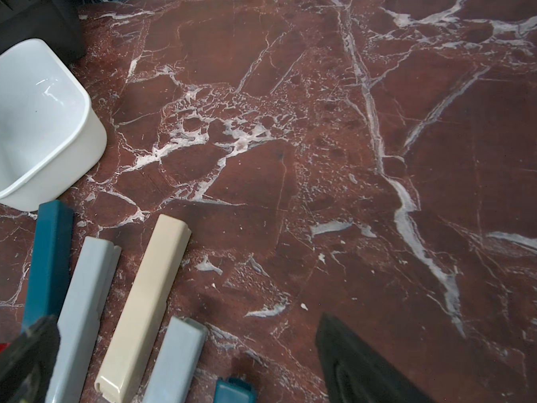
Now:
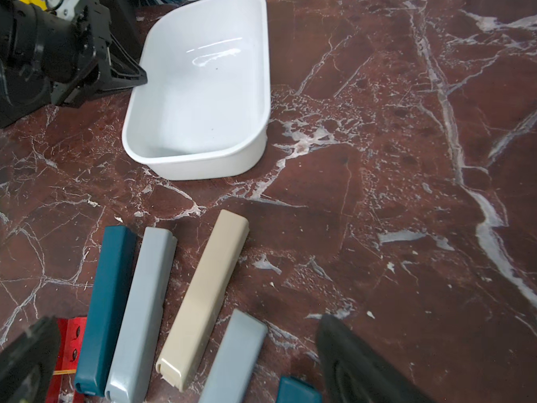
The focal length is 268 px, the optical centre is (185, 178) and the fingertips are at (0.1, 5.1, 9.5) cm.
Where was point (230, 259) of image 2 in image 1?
[171, 263]
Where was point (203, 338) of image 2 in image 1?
[143, 347]
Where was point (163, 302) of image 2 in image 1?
[101, 315]
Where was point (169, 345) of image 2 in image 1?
[108, 359]
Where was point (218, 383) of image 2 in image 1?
[157, 393]
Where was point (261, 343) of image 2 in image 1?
[201, 346]
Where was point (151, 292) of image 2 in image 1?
[86, 305]
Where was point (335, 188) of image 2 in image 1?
[272, 184]
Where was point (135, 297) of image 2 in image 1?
[71, 312]
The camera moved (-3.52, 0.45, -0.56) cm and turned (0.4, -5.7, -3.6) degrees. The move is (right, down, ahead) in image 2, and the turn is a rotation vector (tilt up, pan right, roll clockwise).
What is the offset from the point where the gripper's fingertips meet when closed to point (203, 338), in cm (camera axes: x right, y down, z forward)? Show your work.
Match in image 1: (143, 347)
Lens distortion: small
With the camera's turn undone = (143, 347) rotated by (-0.4, 5.7, 3.6) degrees = (159, 345)
Disparity in x = 159 - 203 = -44 px
Pixels from centre = 159 - 185 = -26 px
Depth = (focal length * move right - pixels from centre * move ahead) / disparity = (268 * (-3.52) - (-26) * (-0.56)) / (-44) = (-943.36 - 14.56) / (-44) = -957.92 / (-44) = 21.8 cm
Right of the camera: about 1.5 cm
Down from the camera: about 12.1 cm
Offset = (right, down, depth) - fingertips = (1.5, 12.1, 21.8) - (0.1, 5.1, 9.5) = (1.4, 7.0, 12.3) cm
Is that point where the fingertips would close? no
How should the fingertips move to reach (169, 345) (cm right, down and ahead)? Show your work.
Match in image 1: (108, 359)
Lens distortion: small
With the camera's turn undone = (108, 359) rotated by (-0.4, 5.7, 3.6) degrees = (125, 353)
Disparity in x = 125 - 169 = -44 px
Pixels from centre = 125 - 185 = -60 px
Depth = (focal length * move right - pixels from centre * move ahead) / disparity = (268 * (-3.52) - (-60) * (-0.56)) / (-44) = (-943.36 - 33.6) / (-44) = -976.96 / (-44) = 22.2 cm
Right of the camera: about -1.3 cm
Down from the camera: about 12.9 cm
Offset = (right, down, depth) - fingertips = (-1.3, 12.9, 22.2) - (0.1, 5.1, 9.5) = (-1.4, 7.8, 12.7) cm
Is that point where the fingertips would close? no
